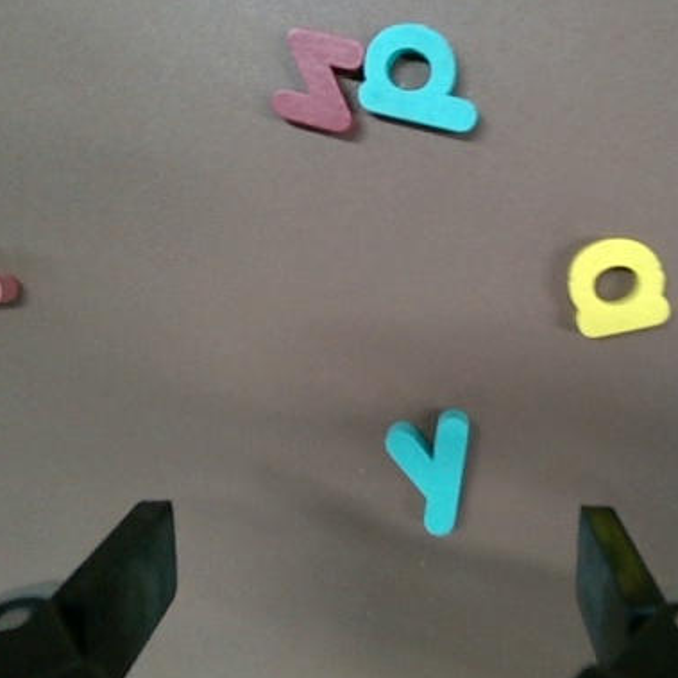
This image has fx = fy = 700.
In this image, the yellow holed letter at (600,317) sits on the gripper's right.
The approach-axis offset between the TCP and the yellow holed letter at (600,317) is 25 mm.
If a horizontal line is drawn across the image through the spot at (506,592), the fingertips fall above it.
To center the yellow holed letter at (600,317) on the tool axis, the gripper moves 57 mm right and 45 mm up.
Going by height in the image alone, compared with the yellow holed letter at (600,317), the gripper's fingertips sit lower.
